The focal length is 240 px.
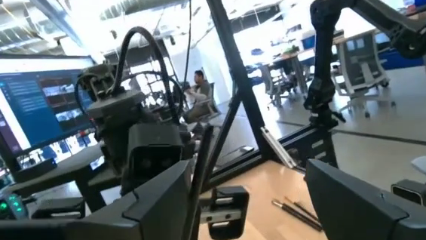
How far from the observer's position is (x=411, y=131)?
2.366 meters

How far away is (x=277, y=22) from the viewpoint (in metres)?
5.382

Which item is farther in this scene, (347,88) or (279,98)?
(279,98)

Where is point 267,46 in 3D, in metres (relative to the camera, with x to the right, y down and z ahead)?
(1.209, -1.628, 5.393)

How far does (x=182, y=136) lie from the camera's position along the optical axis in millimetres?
243

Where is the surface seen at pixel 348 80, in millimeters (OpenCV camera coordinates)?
(1915, -559, 3354)

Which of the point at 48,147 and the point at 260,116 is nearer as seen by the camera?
the point at 260,116

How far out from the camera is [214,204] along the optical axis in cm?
24.3

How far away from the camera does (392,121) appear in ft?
9.113

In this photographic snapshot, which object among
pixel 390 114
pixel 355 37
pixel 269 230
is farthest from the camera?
pixel 355 37

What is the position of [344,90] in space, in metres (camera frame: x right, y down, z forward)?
(1.911, -0.434, 3.465)

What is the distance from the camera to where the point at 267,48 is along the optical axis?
5.380 metres

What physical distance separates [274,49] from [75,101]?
4.760 meters

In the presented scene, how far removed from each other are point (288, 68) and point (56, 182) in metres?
4.935

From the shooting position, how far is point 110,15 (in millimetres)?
4763

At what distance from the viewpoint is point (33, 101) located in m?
1.121

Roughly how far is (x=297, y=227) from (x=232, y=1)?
5616mm

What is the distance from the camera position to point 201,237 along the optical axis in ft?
1.652

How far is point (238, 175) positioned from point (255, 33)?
16.909 ft

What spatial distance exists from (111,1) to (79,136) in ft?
13.436

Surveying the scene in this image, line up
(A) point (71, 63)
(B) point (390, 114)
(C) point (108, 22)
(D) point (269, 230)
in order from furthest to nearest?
1. (C) point (108, 22)
2. (B) point (390, 114)
3. (A) point (71, 63)
4. (D) point (269, 230)

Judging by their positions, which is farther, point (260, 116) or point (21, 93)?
point (21, 93)

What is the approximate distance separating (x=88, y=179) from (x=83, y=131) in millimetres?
372
